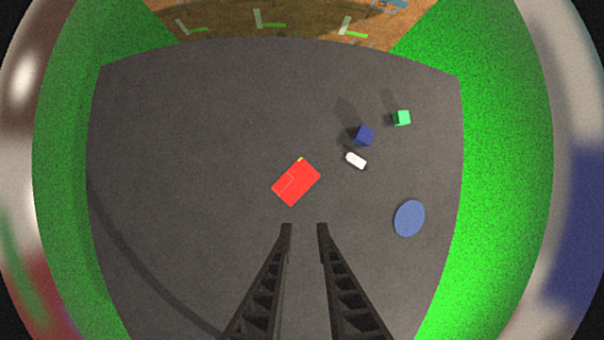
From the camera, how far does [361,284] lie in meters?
0.406

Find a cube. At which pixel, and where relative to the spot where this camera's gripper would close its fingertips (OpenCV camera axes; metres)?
(401,117), offset (0.204, -0.158, 0.202)

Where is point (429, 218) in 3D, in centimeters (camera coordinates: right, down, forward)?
(31.6, 12.0, 40.9)

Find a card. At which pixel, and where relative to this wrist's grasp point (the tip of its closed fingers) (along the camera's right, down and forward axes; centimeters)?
(295,181), offset (-1.4, -2.6, 22.1)

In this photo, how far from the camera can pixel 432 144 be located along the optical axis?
40.1 centimetres

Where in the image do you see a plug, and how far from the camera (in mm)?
(357, 161), 381 mm

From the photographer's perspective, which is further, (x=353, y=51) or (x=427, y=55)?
(x=427, y=55)

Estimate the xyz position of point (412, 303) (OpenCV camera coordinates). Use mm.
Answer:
(324, 390, 421)

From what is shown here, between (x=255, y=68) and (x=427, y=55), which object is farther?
(x=427, y=55)

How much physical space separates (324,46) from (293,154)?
0.249 m

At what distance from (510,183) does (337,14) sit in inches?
93.57

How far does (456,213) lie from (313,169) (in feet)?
1.365

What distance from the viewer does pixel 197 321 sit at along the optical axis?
0.386 meters

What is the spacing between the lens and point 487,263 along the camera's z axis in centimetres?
132.9

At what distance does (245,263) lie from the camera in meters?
0.387

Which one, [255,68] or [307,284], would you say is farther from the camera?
[307,284]

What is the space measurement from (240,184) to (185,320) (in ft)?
1.510

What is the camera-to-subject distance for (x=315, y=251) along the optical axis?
1.294 ft

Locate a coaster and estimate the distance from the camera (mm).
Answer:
[409,218], 400 mm

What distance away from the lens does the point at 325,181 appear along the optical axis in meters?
0.389

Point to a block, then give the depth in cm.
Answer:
(363, 135), 35.8 cm

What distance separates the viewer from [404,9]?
20.19 inches
